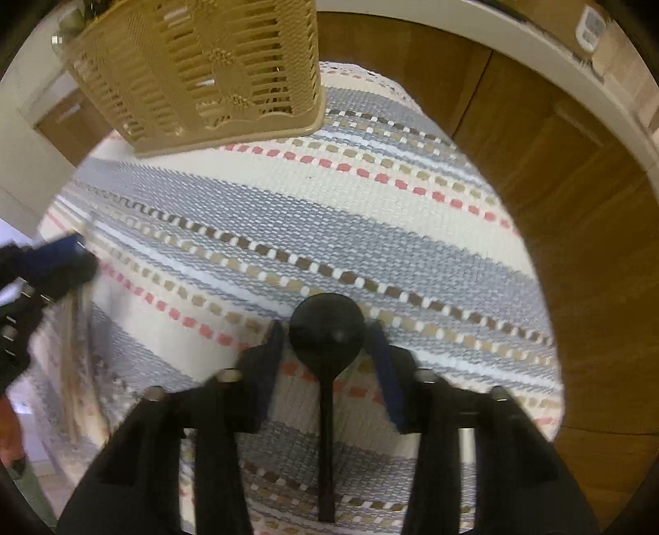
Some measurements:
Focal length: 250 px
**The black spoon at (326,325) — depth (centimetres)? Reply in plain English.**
11.4 cm or so.

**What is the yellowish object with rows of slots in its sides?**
It is a plastic basket.

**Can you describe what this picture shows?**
A gripper reaches toward a black spoon lying on a striped woven cloth, with a yellowish plastic basket at the far edge and wooden cabinets behind.

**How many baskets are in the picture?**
There is one basket.

